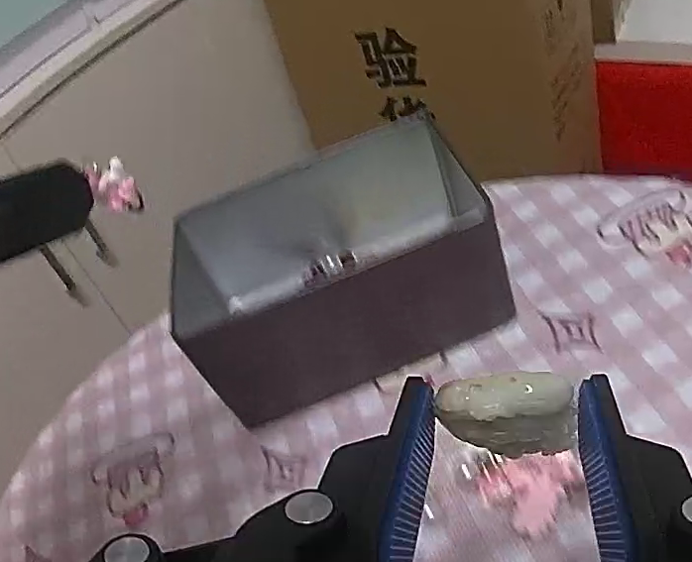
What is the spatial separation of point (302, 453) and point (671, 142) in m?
1.128

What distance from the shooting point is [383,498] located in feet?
0.285

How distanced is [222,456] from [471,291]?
0.141m

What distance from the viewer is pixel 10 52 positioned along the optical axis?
72.7 centimetres

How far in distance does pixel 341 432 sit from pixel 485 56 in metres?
0.685

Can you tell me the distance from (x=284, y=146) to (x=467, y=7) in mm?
439

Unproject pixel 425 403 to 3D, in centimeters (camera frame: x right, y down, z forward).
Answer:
(1.4, 2.3, 11.4)

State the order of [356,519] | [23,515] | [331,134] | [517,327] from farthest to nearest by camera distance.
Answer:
1. [331,134]
2. [23,515]
3. [517,327]
4. [356,519]

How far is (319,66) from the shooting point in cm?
97.5

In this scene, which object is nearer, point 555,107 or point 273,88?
point 555,107

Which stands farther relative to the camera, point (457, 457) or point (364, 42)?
point (364, 42)

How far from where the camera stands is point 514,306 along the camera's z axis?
0.903 ft

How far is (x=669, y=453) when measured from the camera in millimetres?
86

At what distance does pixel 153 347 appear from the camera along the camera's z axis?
35.5 cm

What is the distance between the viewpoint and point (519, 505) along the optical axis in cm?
21.6

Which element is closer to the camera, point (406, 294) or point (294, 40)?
point (406, 294)

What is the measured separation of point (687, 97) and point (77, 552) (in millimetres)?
1189

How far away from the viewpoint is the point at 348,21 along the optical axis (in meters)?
0.875

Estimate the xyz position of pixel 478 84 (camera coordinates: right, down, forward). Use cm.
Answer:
(18.5, -28.6, 84.4)

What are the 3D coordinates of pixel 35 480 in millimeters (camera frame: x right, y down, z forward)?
(-187, 114, 311)

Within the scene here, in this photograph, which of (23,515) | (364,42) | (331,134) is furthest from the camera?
(331,134)

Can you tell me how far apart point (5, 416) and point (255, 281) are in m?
0.562

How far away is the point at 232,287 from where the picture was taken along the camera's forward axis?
34.9cm
